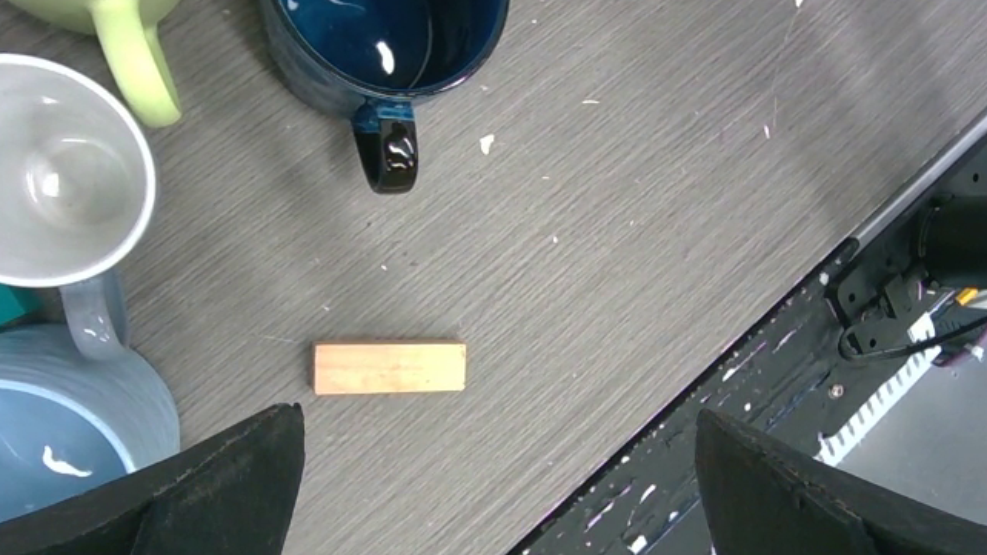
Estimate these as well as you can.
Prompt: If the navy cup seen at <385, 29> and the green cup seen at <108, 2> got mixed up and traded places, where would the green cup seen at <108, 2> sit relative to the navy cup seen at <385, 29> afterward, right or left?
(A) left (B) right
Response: B

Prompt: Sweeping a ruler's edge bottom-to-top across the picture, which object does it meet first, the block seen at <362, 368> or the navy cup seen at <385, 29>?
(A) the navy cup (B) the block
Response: B

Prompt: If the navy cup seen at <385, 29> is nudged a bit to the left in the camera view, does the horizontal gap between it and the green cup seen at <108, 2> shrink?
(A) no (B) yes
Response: B

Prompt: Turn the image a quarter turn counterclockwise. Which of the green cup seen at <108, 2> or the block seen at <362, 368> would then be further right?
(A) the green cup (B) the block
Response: B

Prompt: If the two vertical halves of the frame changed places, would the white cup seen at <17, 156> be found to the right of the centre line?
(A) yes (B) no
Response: A

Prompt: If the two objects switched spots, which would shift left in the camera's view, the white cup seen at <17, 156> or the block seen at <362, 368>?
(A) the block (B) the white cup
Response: A

